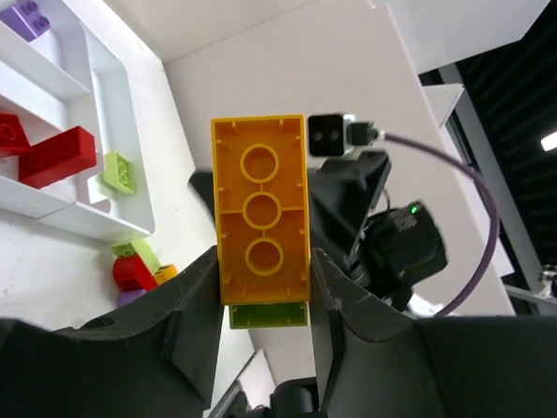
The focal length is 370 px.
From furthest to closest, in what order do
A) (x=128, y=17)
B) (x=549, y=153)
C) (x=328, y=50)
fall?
(x=549, y=153) > (x=328, y=50) > (x=128, y=17)

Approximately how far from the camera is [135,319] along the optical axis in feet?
0.254

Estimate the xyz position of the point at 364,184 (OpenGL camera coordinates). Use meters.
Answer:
(0.064, 0.018, -0.272)

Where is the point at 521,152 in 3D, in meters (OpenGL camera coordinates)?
(1.975, 0.462, -2.919)

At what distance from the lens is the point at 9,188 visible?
272 millimetres

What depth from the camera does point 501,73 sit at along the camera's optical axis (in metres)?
2.866

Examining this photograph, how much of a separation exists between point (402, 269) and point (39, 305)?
312 millimetres

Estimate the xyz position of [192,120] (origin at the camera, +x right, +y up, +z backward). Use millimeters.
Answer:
(-207, 214, -894)

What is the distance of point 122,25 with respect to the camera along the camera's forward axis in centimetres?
69.9

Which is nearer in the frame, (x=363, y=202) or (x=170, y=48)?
(x=363, y=202)

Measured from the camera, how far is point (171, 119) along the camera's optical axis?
79.3 cm

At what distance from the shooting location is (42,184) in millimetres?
328

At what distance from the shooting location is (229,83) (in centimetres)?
88.5

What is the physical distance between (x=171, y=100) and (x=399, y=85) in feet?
1.682

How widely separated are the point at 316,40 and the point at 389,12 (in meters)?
0.173

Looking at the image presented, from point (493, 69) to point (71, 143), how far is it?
11.174ft

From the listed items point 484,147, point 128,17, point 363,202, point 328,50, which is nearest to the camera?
point 363,202

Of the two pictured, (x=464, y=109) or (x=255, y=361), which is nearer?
(x=255, y=361)

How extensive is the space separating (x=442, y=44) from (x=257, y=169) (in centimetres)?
134.4

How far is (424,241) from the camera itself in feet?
1.080

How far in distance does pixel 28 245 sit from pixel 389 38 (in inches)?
31.77

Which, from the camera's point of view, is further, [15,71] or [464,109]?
[464,109]

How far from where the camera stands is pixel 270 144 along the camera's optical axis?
12.6 centimetres
